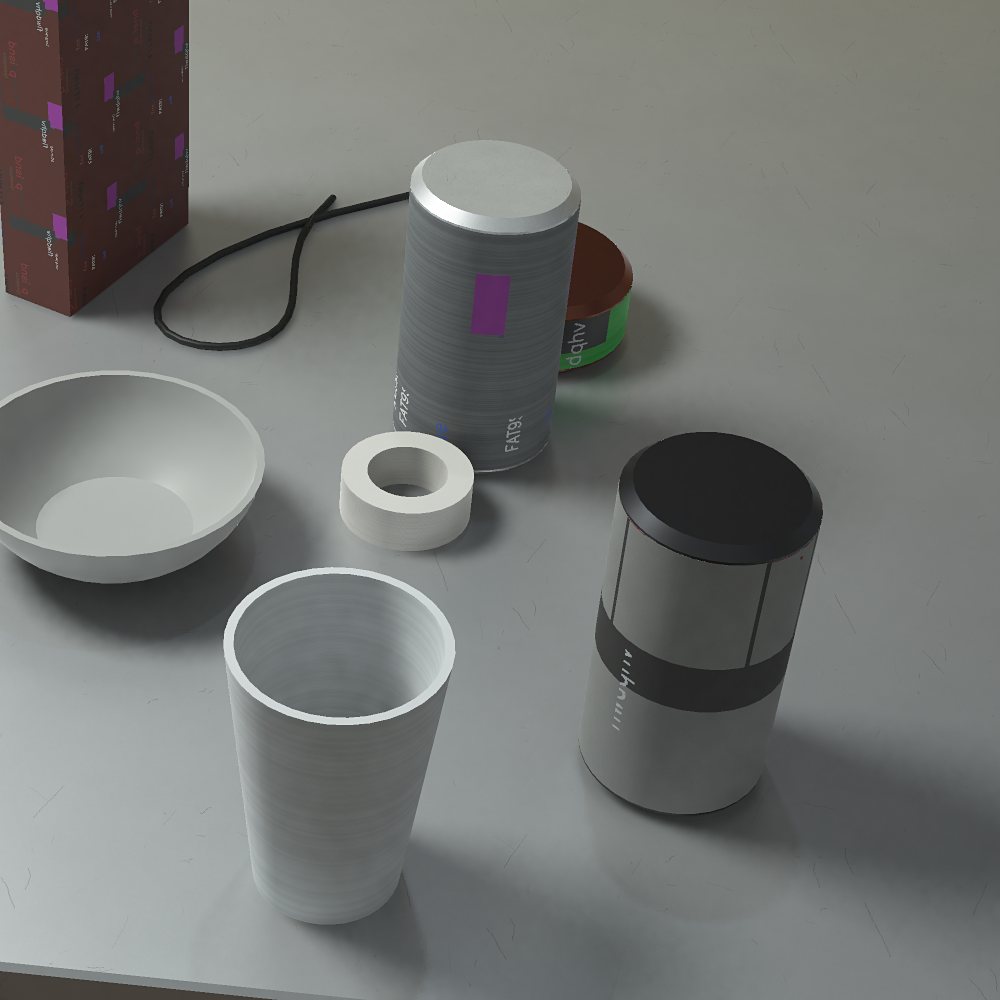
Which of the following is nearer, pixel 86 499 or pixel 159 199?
pixel 86 499

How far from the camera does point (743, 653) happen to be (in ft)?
2.275

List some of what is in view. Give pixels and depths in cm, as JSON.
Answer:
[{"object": "cup", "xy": [334, 769], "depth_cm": 63.7}]

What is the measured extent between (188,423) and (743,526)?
270 mm

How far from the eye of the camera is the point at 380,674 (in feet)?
2.267

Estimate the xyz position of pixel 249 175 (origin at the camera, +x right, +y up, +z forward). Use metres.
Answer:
(-0.122, 0.158, 1.050)

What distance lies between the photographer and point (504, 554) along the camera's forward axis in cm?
84.4

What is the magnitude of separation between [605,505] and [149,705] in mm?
213

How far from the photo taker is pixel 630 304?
99.1 cm

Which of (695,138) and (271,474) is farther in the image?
(695,138)

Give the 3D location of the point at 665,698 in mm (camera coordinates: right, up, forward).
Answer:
(54, -65, 706)

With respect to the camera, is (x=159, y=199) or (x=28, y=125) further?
(x=159, y=199)

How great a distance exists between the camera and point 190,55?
113.9cm

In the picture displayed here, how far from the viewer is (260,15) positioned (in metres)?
1.182

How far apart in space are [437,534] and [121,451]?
13.1 cm

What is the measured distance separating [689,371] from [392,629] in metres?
0.313

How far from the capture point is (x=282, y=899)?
0.689 metres

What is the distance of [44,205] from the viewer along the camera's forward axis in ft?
2.992
